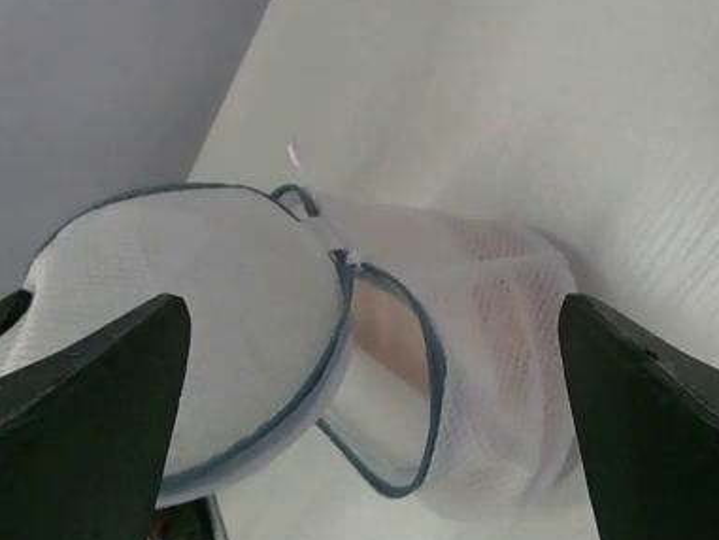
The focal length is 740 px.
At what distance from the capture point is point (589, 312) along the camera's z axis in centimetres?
13.1

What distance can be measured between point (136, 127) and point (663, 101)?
2.017 feet

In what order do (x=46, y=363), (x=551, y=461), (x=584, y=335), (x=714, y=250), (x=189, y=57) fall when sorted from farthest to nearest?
(x=189, y=57) → (x=551, y=461) → (x=714, y=250) → (x=584, y=335) → (x=46, y=363)

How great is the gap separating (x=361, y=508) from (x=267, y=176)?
0.30 metres

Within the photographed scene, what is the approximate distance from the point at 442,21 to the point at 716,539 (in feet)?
1.48

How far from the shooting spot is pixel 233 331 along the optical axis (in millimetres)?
293

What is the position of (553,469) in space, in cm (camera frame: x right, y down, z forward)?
(9.6, 9.7, 36.8)

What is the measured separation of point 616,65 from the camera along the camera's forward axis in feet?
1.22

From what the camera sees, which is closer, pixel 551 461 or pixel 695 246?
pixel 695 246

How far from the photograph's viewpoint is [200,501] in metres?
0.67

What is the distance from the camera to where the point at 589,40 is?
0.39 meters

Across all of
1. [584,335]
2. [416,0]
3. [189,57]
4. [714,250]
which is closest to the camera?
[584,335]

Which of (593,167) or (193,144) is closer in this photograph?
(593,167)

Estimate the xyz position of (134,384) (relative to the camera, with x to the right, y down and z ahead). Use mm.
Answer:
(-36, 18, 121)

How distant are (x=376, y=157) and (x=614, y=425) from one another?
42.5cm

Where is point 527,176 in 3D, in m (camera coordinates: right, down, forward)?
(0.095, -0.053, 0.411)

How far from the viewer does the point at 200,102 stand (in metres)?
0.82

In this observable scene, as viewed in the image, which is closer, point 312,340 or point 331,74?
point 312,340

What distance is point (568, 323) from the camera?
145 millimetres

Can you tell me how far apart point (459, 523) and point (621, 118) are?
23.8 cm

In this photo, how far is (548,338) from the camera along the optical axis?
0.36m

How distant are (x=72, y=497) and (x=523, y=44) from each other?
38.7 centimetres

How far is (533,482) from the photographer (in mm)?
371
